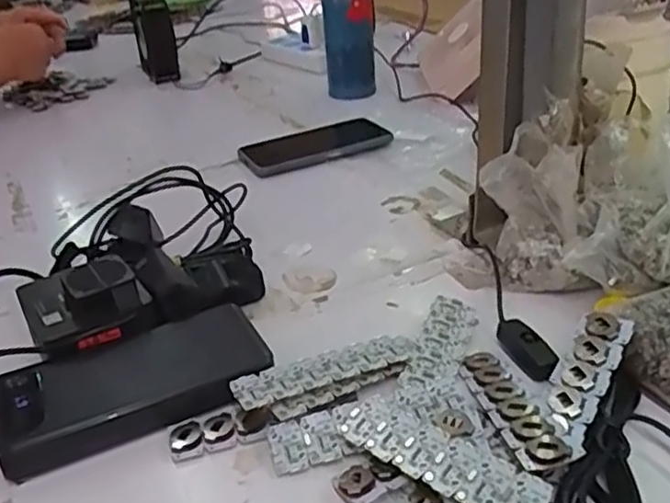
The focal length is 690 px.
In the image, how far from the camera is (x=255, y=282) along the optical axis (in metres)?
0.52

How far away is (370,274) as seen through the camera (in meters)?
0.53

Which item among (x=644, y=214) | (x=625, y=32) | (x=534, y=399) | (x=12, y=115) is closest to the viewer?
(x=534, y=399)

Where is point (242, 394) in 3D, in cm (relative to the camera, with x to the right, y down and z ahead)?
(-5.1, 7.8, 37.4)

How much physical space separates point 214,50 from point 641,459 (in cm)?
96.7

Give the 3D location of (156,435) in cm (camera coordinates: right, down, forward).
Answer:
(-10.0, 10.3, 38.4)

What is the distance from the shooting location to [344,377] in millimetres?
394

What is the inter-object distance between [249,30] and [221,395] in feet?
3.78

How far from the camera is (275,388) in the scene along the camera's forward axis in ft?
1.25

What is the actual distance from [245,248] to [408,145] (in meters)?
0.28

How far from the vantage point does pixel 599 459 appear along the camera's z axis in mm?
325

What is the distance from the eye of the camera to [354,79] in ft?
3.01

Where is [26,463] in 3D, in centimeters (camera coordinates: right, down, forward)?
(-16.2, 11.1, 35.9)

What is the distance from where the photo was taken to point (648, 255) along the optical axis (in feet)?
1.41

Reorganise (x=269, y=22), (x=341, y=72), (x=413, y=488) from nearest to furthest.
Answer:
(x=413, y=488)
(x=341, y=72)
(x=269, y=22)

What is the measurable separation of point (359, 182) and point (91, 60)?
30.48 inches

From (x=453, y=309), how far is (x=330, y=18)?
53.1 centimetres

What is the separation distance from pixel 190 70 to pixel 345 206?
1.854ft

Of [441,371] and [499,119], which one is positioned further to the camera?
[499,119]

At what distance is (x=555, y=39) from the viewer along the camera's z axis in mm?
470

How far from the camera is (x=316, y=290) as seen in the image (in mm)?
526

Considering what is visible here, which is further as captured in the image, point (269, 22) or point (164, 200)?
point (269, 22)

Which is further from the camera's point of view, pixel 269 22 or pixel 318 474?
pixel 269 22
